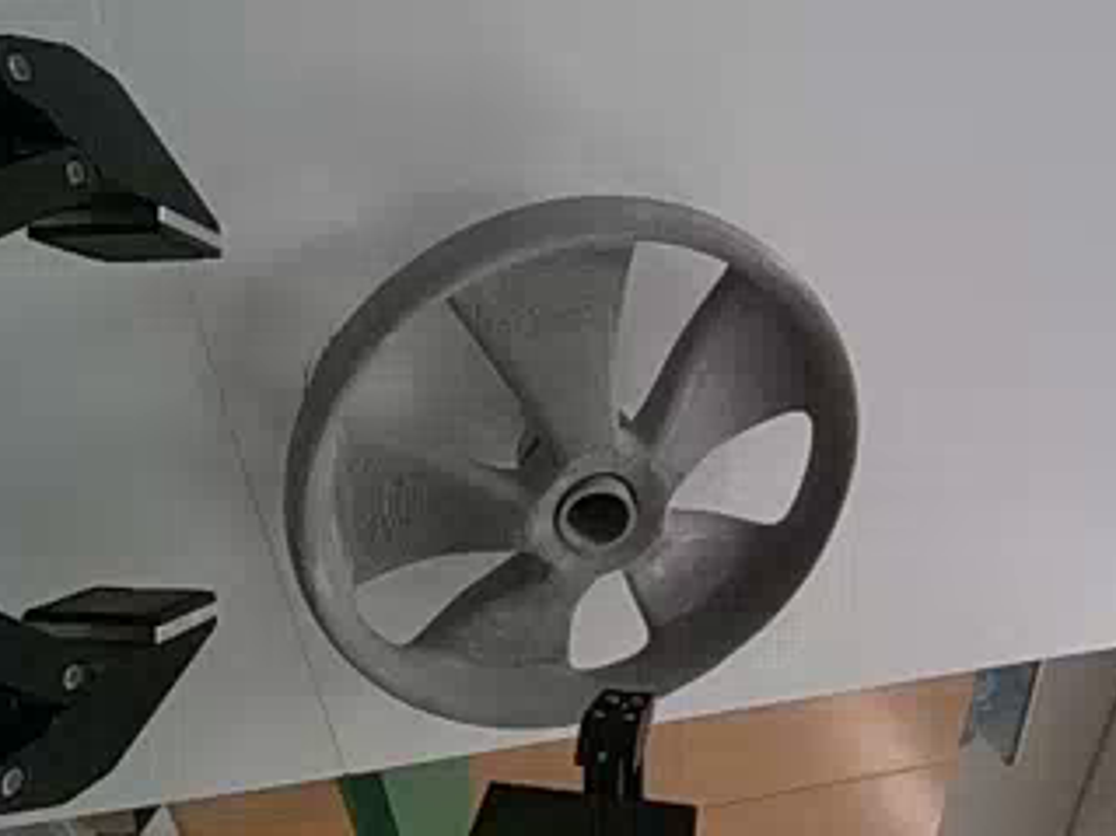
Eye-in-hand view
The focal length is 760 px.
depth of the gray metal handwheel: 0.317 m
